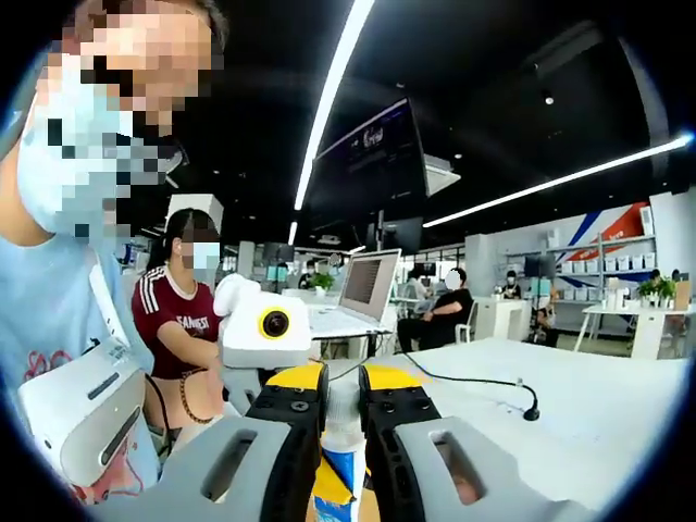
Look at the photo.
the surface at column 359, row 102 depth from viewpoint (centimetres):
218
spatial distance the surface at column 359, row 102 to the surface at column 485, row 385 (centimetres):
277
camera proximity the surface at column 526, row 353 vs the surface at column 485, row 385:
surface at column 485, row 385
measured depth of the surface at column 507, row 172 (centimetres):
287
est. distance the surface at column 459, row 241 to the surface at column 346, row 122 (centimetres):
431
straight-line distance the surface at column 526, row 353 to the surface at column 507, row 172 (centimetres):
351
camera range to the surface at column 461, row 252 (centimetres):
541
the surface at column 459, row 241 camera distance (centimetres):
542
